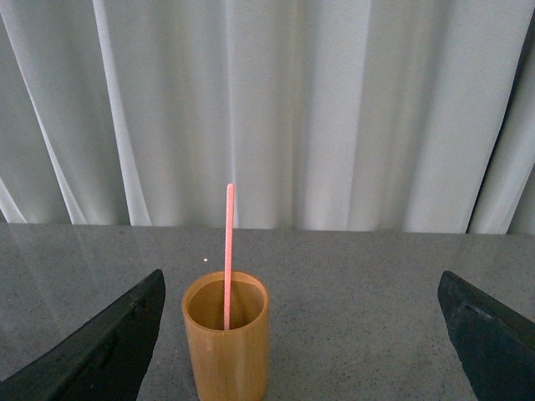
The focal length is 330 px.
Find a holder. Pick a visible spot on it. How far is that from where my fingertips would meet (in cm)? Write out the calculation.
Where the fingertips would meet: at (294, 279), depth ≈ 10.0 cm
Holder: at (227, 352), depth ≈ 29.0 cm
Forward = object depth - fingertip depth = 29.0 - 10.0 = 19.0 cm
Right of the fingertips ≈ -4.3 cm
Down from the fingertips ≈ 10.7 cm
Distance = sqrt(forward^2 + right^2 + down^2) = sqrt(19.0^2 + (-4.3)^2 + 10.7^2) = 22.2 cm
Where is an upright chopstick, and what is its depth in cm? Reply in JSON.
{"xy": [230, 242], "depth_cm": 33.6}
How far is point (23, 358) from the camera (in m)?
0.405
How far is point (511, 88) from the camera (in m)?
0.506
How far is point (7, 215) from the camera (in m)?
0.661
